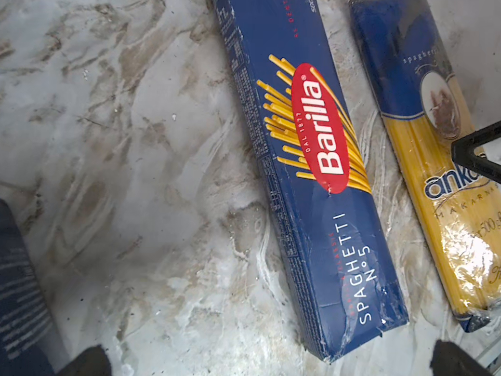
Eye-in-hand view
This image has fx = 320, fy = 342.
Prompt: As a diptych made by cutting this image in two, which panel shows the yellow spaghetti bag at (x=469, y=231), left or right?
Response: right

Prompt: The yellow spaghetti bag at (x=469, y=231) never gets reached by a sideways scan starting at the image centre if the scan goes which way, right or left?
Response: left

